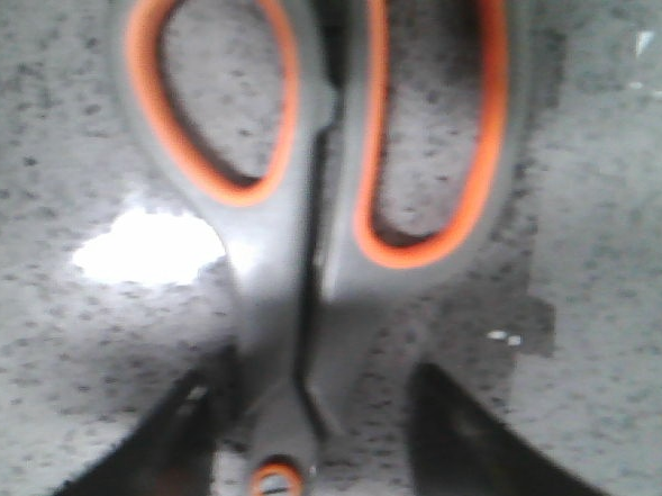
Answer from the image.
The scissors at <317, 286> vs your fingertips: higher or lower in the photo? Higher
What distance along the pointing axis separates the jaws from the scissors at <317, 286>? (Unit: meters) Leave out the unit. 0.006
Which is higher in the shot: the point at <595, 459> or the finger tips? The finger tips
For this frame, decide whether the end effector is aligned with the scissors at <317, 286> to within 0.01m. No
